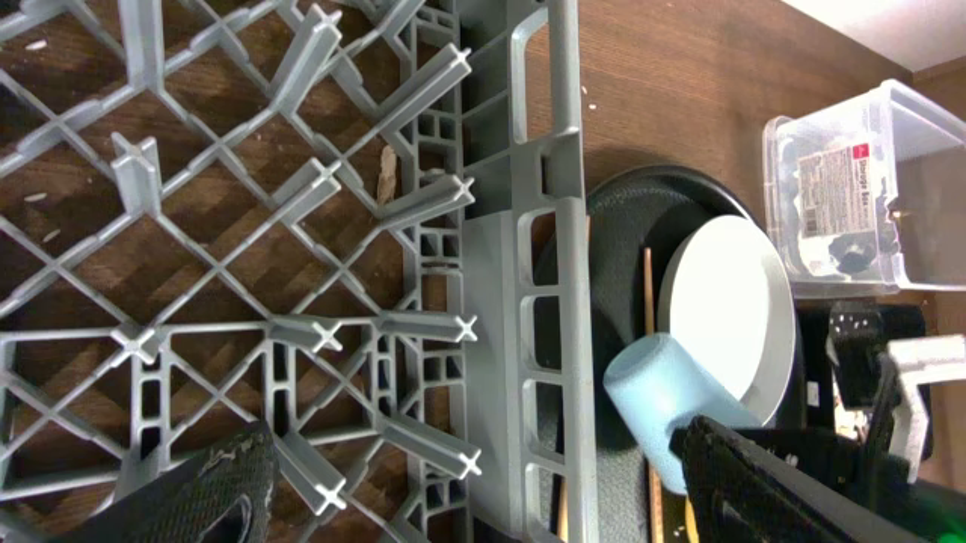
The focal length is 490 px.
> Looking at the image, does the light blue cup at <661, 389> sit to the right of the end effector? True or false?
true
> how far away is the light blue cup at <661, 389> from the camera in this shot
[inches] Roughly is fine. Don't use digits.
twelve inches
